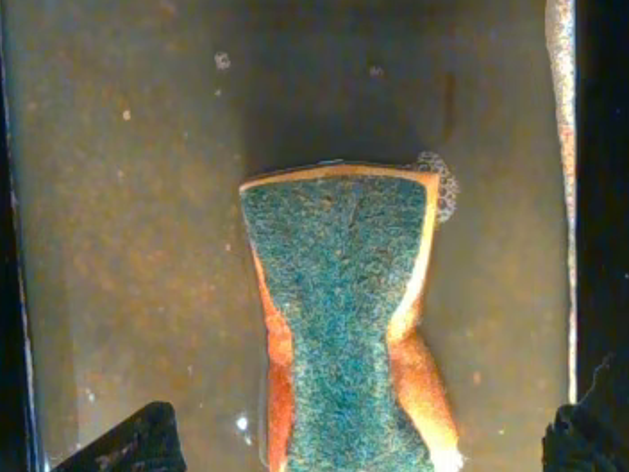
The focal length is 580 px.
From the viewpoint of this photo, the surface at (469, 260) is 178 mm away.
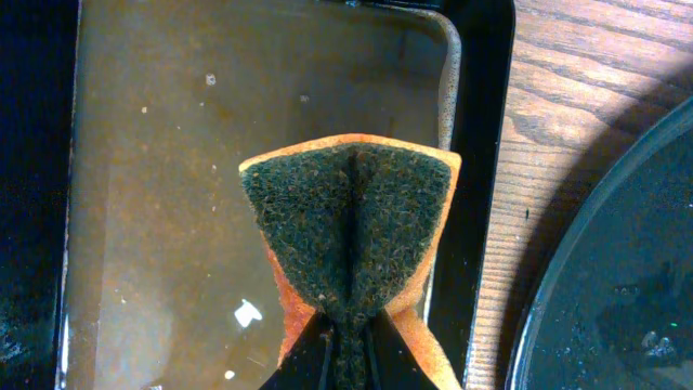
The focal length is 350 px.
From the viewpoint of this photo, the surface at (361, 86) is 163 mm away.
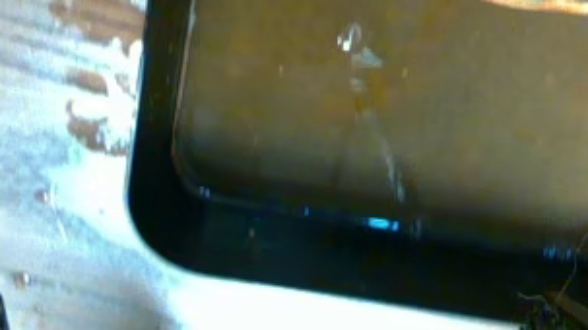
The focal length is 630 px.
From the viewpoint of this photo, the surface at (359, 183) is 216 mm away.
